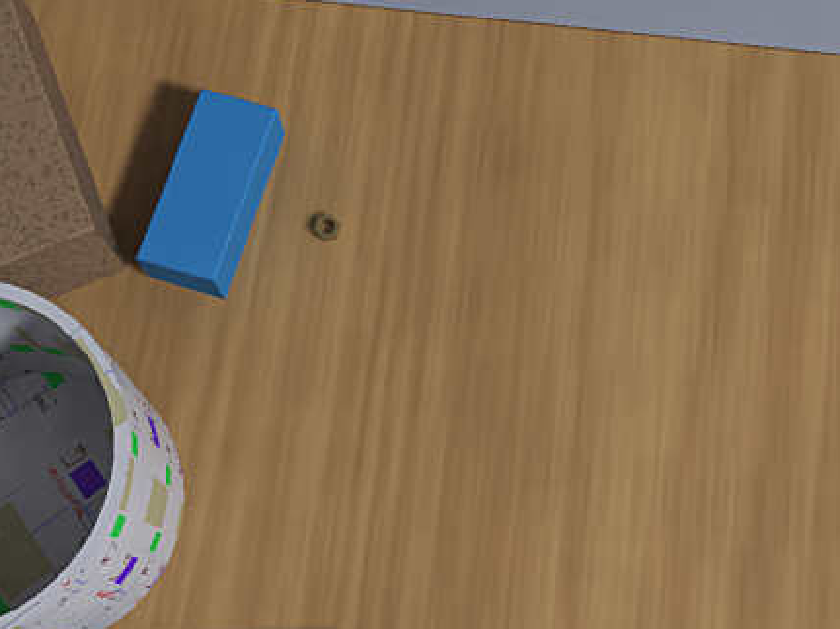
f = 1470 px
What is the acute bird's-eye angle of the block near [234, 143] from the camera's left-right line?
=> 73 degrees
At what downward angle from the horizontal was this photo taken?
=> 76 degrees
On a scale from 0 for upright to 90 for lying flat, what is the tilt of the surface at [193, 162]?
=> 90 degrees
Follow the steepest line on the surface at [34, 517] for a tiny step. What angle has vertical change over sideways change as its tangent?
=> 0 degrees
